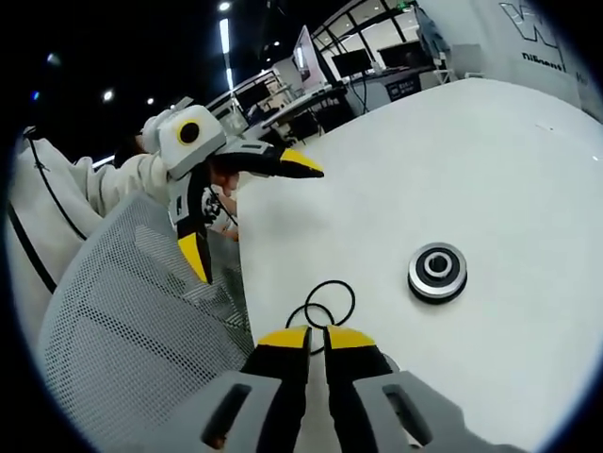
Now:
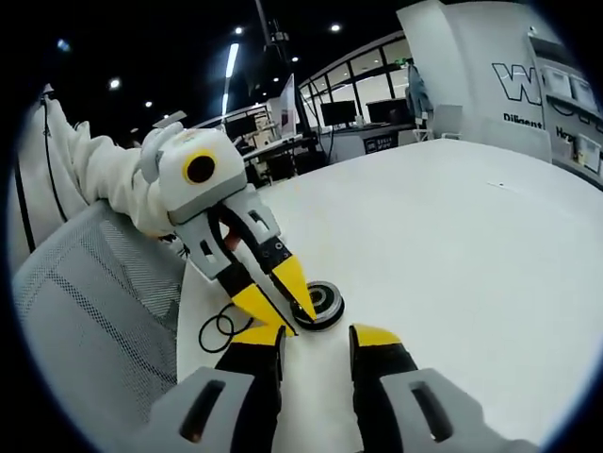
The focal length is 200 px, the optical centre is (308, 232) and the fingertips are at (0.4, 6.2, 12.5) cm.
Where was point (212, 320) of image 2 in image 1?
[299, 311]
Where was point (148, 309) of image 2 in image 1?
[199, 305]
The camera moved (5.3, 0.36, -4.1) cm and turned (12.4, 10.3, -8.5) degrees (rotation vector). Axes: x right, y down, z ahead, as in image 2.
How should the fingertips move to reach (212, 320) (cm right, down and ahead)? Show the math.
In image 1: (299, 311)
Lens distortion: too large to triangulate
Depth ≈ 17.7 cm
Right of the camera ≈ -10.1 cm
Down from the camera ≈ 9.2 cm
Offset = (right, down, depth) - fingertips = (-10.1, 9.2, 17.7) - (0.4, 6.2, 12.5) = (-10.5, 3.0, 5.2) cm
Between the fingers? no
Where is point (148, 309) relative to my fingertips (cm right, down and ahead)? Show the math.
In image 1: (199, 305)
Lens distortion: too large to triangulate
Depth ≈ 17.8 cm
Right of the camera ≈ -20.4 cm
Down from the camera ≈ 9.7 cm
Offset = (right, down, depth) - fingertips = (-20.4, 9.7, 17.8) - (0.4, 6.2, 12.5) = (-20.8, 3.5, 5.3) cm
Between the fingers? no
